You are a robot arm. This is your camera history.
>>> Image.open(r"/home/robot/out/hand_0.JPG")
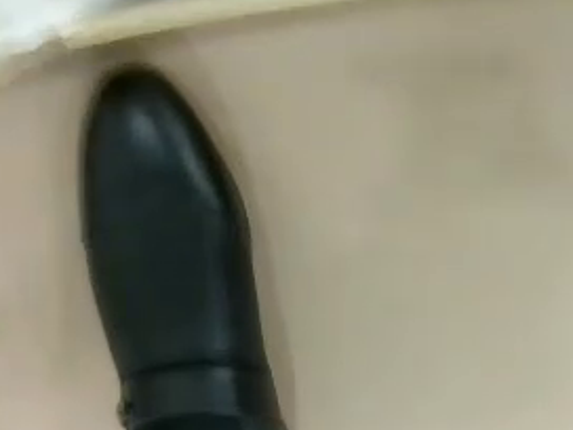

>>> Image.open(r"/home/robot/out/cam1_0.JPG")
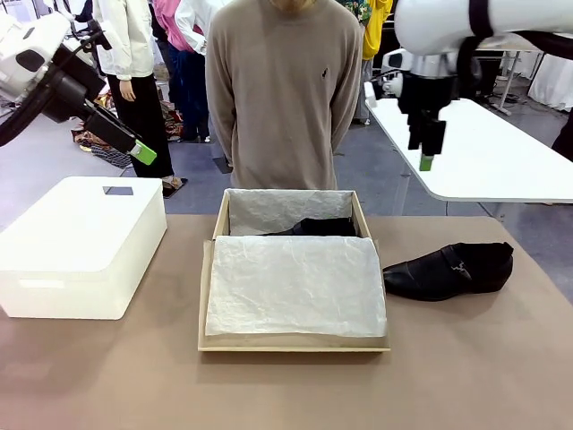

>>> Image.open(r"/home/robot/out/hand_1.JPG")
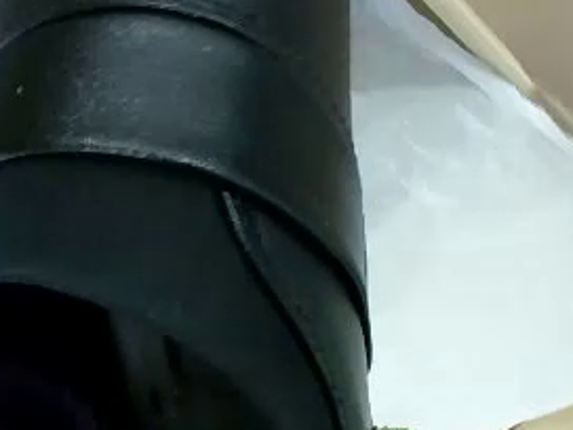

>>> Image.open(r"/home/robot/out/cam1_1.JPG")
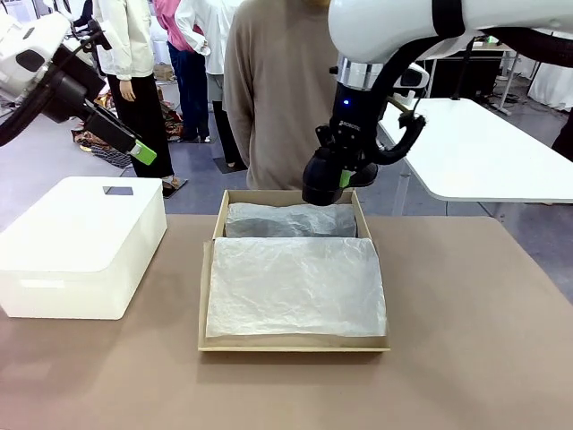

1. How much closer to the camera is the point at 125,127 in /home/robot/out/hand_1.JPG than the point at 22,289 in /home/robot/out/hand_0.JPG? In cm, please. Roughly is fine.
33 cm
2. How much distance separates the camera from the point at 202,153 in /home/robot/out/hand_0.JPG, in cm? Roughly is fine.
about 36 cm
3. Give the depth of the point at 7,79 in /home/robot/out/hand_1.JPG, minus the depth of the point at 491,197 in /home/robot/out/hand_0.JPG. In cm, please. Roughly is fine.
-30 cm
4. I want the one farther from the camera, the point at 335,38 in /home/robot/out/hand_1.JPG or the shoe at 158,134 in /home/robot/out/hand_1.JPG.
the point at 335,38 in /home/robot/out/hand_1.JPG
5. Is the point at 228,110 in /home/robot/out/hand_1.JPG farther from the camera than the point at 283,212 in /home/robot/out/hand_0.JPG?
no
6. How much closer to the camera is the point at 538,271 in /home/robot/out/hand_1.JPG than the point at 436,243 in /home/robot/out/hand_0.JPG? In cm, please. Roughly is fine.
8 cm
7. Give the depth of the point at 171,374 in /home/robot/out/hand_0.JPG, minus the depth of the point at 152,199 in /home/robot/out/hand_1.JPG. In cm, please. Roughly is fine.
26 cm
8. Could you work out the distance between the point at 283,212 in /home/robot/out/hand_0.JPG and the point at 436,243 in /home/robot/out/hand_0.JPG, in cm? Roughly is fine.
about 8 cm
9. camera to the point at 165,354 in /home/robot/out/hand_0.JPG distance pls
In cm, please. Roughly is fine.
about 35 cm
